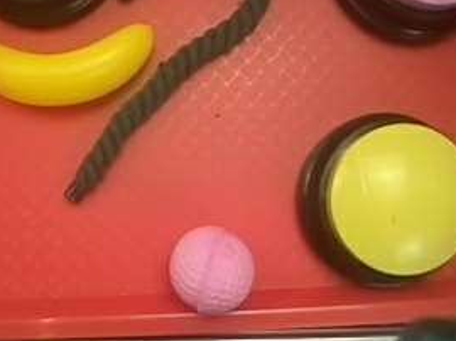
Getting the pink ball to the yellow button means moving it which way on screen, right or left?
Right

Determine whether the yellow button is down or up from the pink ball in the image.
Up

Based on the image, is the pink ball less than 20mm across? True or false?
False

